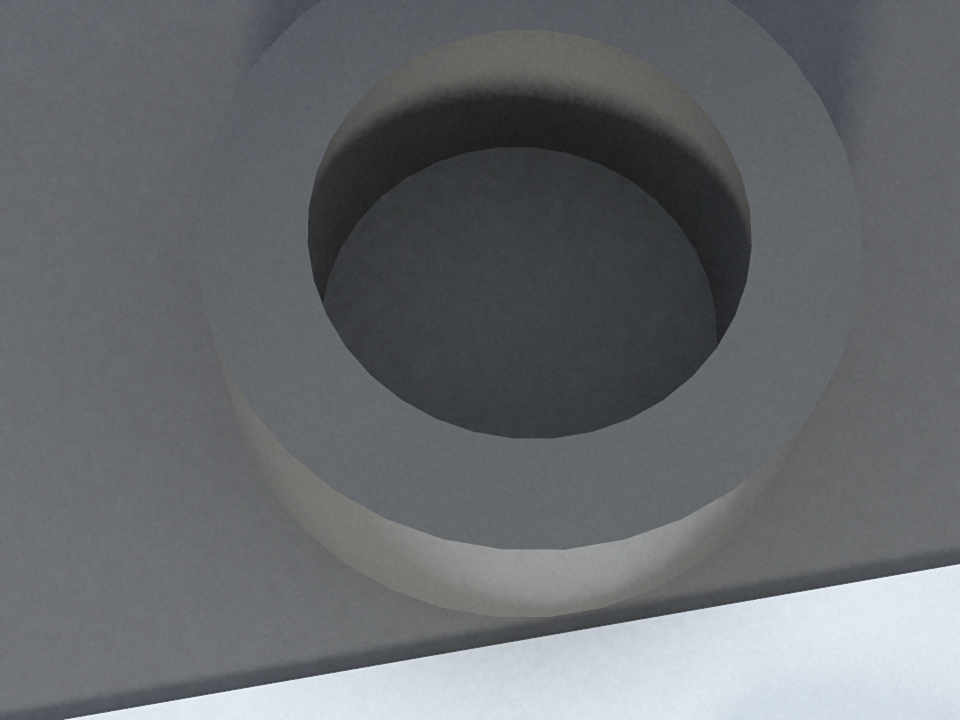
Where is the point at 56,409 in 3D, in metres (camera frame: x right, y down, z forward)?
(-0.080, 0.009, 0.407)

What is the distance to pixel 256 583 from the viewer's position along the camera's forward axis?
39.6 centimetres

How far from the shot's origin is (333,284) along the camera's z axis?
41.7cm

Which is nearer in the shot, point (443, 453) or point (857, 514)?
point (443, 453)

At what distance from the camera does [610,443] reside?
0.357 metres

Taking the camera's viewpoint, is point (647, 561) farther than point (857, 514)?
No

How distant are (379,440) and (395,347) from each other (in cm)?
5.9

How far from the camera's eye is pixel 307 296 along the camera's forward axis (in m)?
0.364

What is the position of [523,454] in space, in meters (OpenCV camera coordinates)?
(0.007, 0.016, 0.356)

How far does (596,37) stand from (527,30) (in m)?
0.012

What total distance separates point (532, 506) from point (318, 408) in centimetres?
3.9

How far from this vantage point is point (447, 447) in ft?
1.167

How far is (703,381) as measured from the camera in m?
0.361

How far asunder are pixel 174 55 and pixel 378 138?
58 millimetres

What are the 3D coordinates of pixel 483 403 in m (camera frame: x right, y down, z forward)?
(0.001, 0.008, 0.409)

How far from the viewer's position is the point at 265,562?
398 mm

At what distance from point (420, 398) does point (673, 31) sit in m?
0.084

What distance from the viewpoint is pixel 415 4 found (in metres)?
0.384

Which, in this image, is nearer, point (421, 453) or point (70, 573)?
point (421, 453)

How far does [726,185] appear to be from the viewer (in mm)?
385

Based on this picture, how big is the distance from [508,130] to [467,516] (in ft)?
0.322
